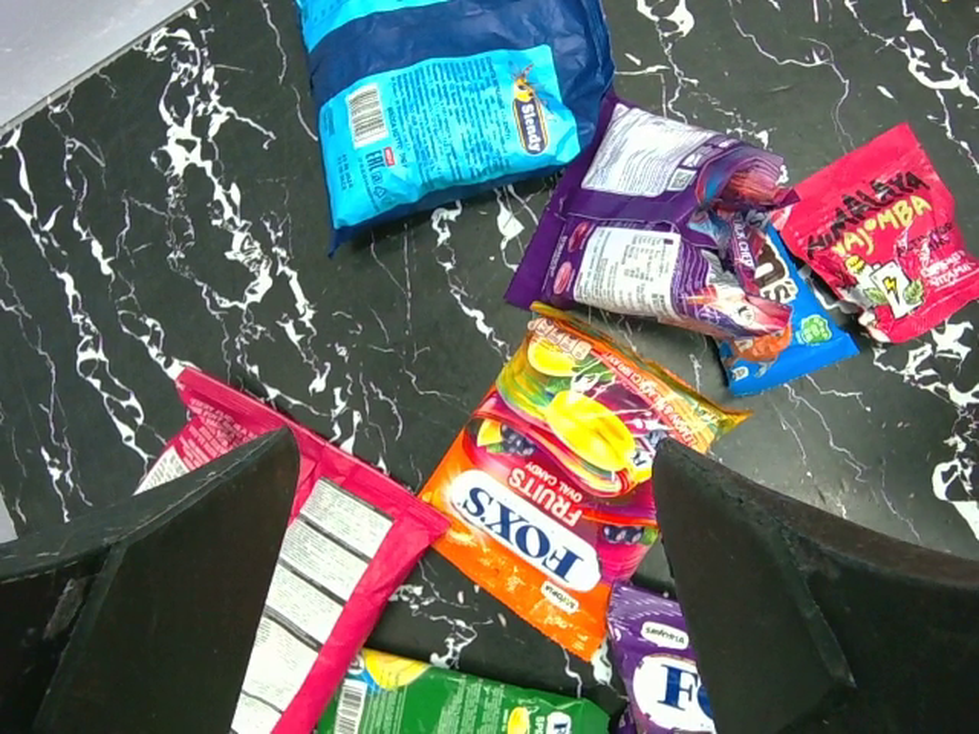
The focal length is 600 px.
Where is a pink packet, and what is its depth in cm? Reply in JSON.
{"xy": [361, 531], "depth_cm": 36.1}
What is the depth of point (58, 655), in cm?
6.6
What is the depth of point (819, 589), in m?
0.075
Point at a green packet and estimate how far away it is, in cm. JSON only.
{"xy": [389, 695], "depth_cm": 35.9}
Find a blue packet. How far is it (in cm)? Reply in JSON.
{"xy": [450, 100], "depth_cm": 33.1}
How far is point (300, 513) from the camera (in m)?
0.374
